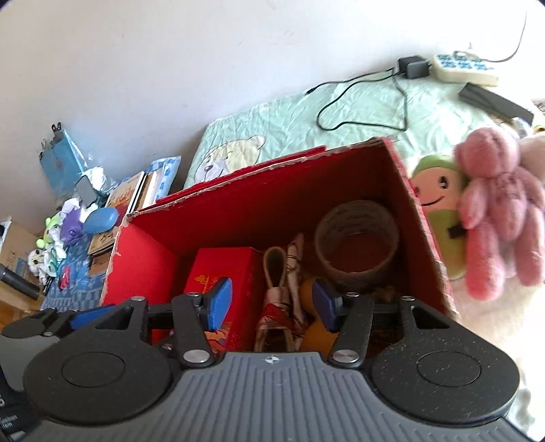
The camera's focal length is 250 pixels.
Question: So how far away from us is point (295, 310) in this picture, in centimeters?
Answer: About 22.9 cm

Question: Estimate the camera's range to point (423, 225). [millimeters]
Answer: About 134 mm

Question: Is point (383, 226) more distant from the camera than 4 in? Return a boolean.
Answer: True

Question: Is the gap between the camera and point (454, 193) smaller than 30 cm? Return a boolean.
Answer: True

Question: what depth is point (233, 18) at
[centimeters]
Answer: About 39.6 cm

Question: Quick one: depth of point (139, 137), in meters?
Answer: About 0.639 m

